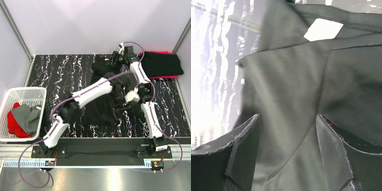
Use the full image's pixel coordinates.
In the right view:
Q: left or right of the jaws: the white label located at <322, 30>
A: Right, I think.
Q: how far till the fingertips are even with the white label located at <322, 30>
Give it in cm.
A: 7.5 centimeters along the approach axis.
